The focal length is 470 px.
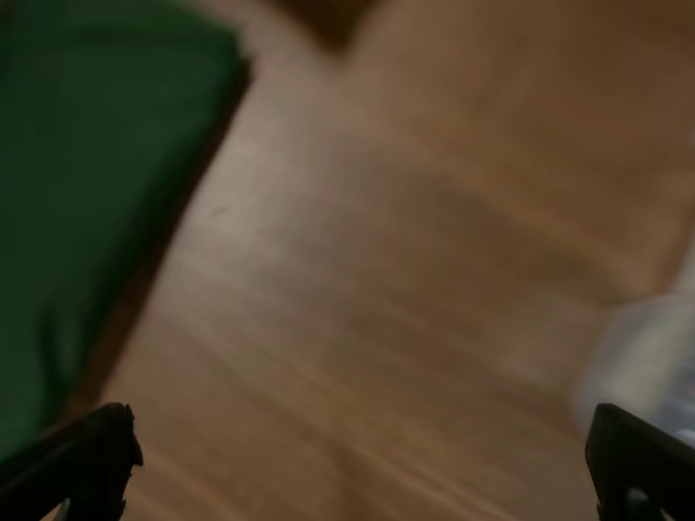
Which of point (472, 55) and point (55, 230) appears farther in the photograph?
point (472, 55)

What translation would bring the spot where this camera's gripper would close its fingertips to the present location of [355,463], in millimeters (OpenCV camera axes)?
(2, 70, 143)

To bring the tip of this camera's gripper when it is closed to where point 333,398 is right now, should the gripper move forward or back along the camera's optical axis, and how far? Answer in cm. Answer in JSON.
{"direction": "forward", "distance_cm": 14.8}

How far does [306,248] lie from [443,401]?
4.24 inches

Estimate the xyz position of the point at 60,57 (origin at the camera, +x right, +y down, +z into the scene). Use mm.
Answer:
(-154, -109, 256)

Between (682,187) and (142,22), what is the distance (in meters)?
0.31

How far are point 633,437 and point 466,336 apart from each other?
6.58 inches

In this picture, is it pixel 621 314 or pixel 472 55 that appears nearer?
pixel 621 314

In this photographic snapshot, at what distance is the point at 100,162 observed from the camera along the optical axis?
0.24 meters

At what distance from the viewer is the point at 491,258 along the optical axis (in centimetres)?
24.9

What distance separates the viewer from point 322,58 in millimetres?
268

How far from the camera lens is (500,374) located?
24.1 centimetres

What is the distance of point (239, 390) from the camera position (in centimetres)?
24.5

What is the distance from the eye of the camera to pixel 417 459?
23.7 centimetres

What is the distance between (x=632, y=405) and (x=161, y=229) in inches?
10.42

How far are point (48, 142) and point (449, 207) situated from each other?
0.21 metres

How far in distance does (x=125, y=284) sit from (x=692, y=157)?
31.6 cm

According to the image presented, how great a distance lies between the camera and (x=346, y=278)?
25.1 cm

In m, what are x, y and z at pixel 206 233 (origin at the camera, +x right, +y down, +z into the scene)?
(-0.076, -0.014, 0.256)

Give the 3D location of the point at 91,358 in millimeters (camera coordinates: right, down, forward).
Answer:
(-132, 51, 247)

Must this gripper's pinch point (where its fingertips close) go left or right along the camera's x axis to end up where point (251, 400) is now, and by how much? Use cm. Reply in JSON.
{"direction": "left", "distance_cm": 5.2}

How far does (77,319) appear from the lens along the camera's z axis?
0.762ft

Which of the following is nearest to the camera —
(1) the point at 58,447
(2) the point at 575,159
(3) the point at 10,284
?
(1) the point at 58,447

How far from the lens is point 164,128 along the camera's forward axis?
24.7 centimetres

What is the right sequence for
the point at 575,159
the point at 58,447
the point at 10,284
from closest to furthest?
1. the point at 58,447
2. the point at 10,284
3. the point at 575,159

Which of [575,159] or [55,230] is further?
[575,159]

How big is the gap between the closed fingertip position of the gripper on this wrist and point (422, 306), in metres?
0.16
